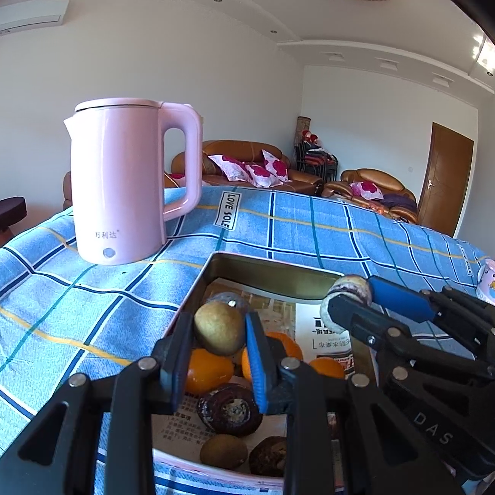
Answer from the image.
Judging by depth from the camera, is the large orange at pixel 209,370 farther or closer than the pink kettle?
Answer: closer
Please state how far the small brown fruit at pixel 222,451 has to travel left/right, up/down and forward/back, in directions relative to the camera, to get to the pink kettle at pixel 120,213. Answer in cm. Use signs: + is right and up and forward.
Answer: (-12.5, 16.3, 17.4)
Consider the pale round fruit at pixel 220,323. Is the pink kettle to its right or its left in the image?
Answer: left
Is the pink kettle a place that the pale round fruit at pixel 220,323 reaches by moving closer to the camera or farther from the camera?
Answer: farther
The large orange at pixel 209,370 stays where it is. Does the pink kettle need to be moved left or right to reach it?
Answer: right
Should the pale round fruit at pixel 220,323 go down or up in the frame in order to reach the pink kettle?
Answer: up
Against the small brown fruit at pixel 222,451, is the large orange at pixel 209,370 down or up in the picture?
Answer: up
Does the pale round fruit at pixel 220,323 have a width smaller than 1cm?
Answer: no
